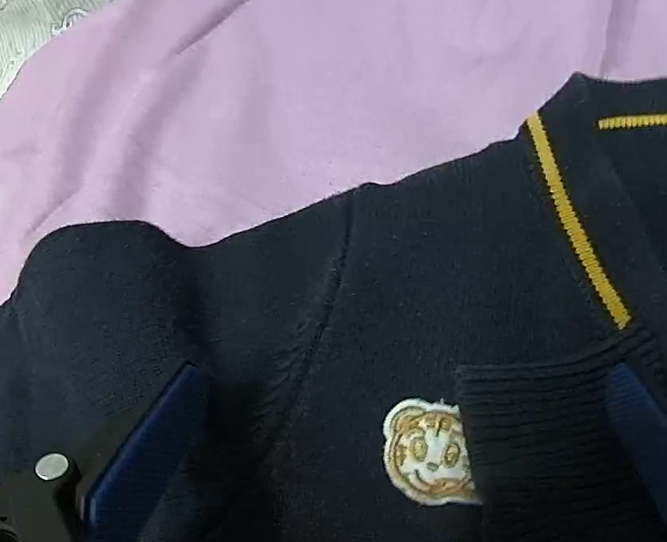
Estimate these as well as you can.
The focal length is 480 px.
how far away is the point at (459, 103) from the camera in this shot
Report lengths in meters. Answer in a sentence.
In camera coordinates, the point at (459, 103) has a depth of 0.177 m.
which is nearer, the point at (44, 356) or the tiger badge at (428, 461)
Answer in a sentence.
Weighing the point at (44, 356) against the tiger badge at (428, 461) for camera distance, the nearer is the tiger badge at (428, 461).
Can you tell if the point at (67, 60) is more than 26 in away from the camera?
No
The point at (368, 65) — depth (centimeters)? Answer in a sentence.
Along the camera's viewing axis, the point at (368, 65) is 21.2 cm out.
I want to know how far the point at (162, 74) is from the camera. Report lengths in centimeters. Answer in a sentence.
Measured from the camera, the point at (162, 74) is 26.1 cm away.
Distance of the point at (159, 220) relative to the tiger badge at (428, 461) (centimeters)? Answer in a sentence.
The real-world distance between the tiger badge at (428, 461) and the point at (159, 220) is approximately 15.0 cm.
